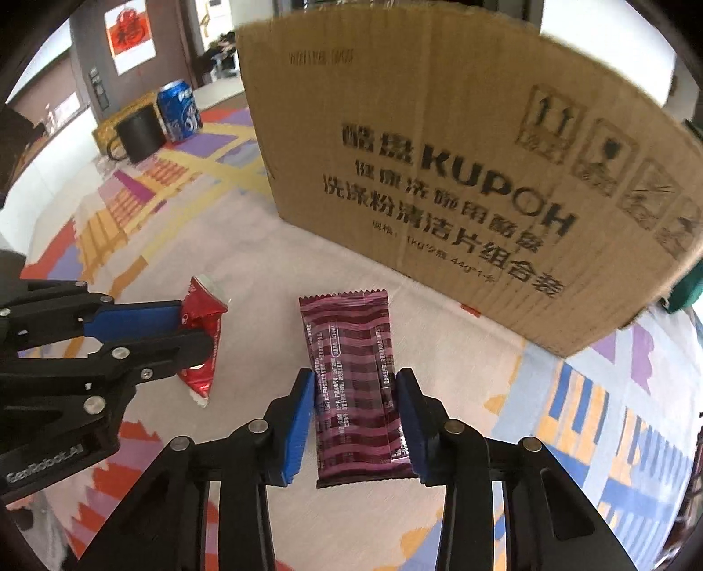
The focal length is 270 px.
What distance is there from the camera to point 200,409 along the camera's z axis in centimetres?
12.8

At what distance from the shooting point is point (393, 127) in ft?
0.287

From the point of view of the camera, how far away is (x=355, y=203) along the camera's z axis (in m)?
0.137

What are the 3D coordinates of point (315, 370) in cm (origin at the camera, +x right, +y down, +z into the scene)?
(-1.7, 2.8, 11.1)

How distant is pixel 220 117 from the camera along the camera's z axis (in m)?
0.370

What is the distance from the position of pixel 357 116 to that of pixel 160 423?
19.4 centimetres

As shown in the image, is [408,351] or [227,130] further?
[227,130]

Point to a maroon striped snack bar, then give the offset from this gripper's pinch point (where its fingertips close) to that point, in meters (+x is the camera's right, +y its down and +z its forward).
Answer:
(352,372), offset (-0.002, -0.008, -0.020)

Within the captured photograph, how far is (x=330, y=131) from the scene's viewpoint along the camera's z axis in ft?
0.341

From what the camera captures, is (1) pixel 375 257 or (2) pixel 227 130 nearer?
(1) pixel 375 257

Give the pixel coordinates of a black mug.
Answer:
(139, 134)

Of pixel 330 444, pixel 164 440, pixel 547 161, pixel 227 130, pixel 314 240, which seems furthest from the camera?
pixel 227 130

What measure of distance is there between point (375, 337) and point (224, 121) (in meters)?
0.467

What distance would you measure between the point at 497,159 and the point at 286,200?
13.6 cm

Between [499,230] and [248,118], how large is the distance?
1.416 feet

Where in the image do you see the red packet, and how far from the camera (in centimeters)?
(201,305), 10.6 centimeters

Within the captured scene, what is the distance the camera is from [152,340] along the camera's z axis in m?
0.082

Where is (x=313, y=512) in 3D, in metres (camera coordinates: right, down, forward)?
(-0.021, 0.103, 0.102)

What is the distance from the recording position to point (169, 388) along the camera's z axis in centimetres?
13.3

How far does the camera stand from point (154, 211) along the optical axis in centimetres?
22.7
